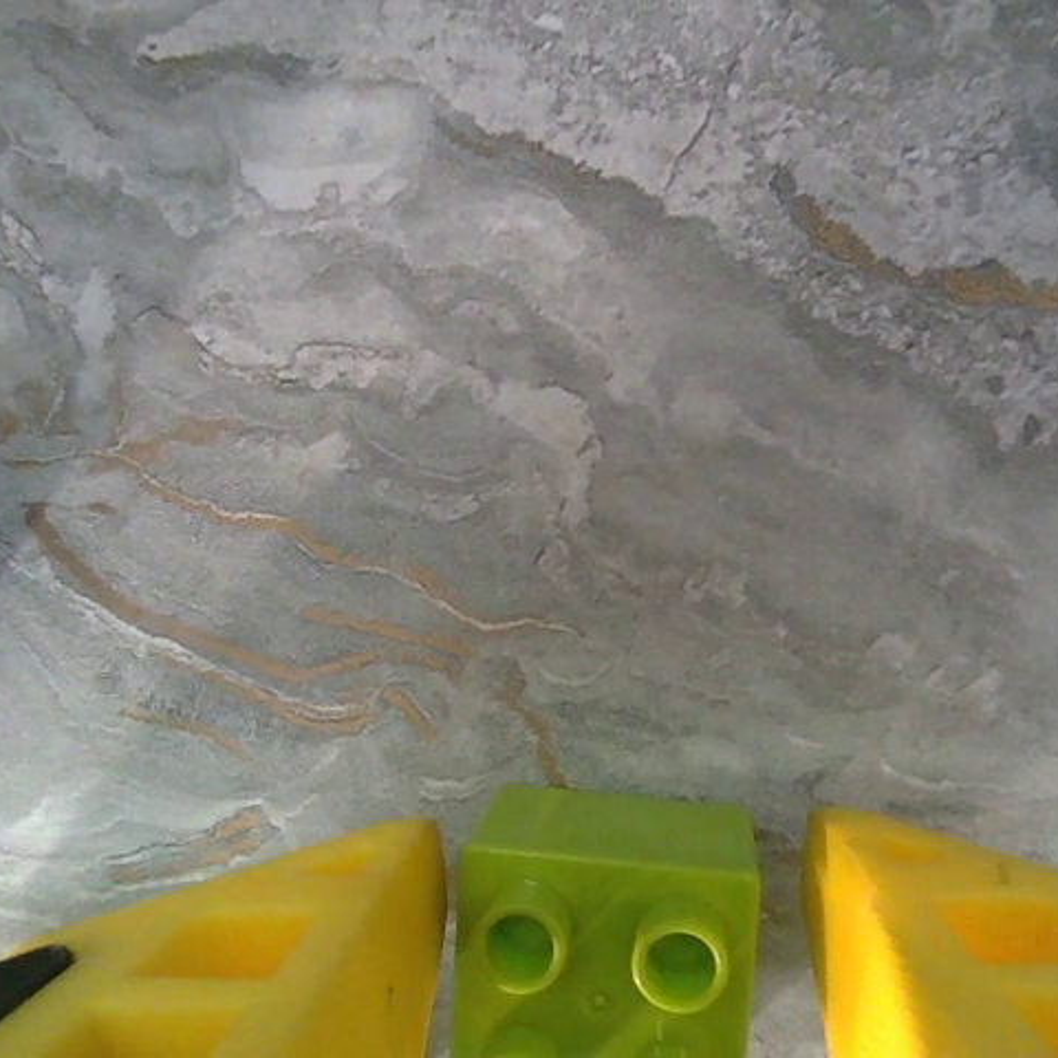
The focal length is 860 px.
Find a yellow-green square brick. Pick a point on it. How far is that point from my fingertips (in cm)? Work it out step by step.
Where the fingertips would meet: pixel (625, 856), depth ~ 9.3 cm
Yellow-green square brick: pixel (605, 904), depth ~ 8.8 cm
Forward = object depth - fingertip depth = 8.8 - 9.3 = -0.5 cm
Right of the fingertips ~ -0.2 cm
Down from the fingertips ~ 0.3 cm
Total distance = sqrt(forward**2 + right**2 + down**2) = sqrt((-0.5)**2 + (-0.2)**2 + 0.3**2) = 0.6 cm
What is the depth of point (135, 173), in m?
0.108
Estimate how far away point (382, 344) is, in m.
0.107
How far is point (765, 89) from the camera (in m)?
0.101
